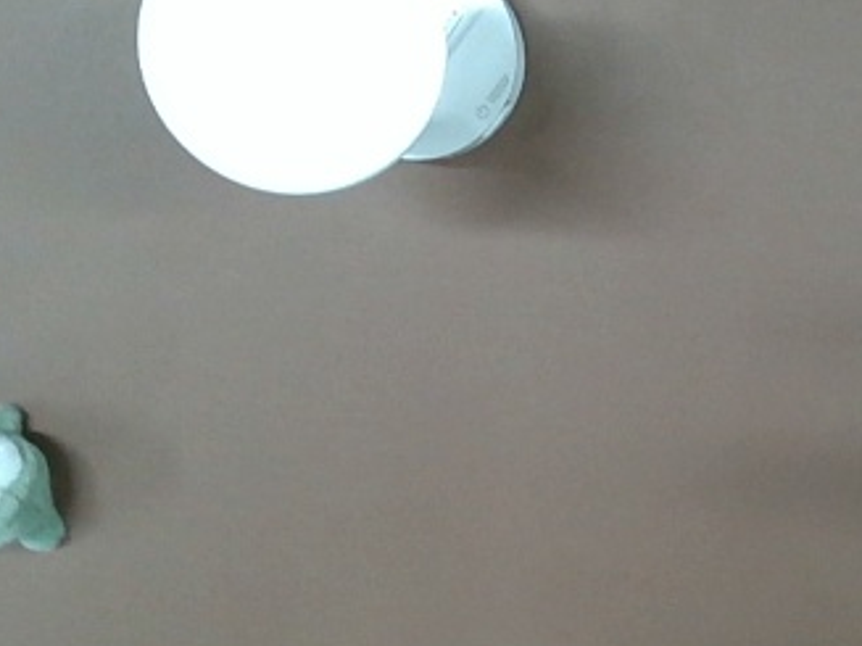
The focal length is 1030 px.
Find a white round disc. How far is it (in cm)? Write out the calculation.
Pixel: (293, 48)
Edge pixels: (138, 43), (444, 43)
Apparent size = 444 - 138 = 306 px
Real size ≈ 11.6 cm
Depth = focal length · real size / apparent size = 1030 · 11.6 / 306 = 39.0 cm
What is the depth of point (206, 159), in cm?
39.1
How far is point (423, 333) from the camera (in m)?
0.642
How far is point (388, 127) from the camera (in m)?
0.400
